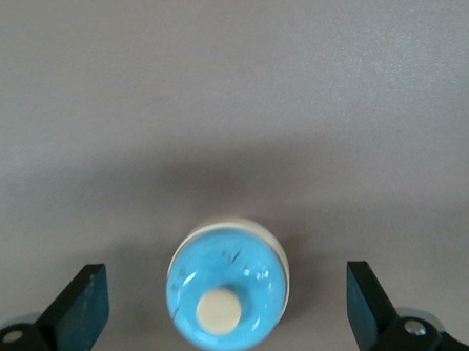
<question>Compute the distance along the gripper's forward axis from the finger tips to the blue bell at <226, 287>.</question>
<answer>1.3 cm</answer>
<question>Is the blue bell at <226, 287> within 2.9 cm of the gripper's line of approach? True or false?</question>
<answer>true</answer>
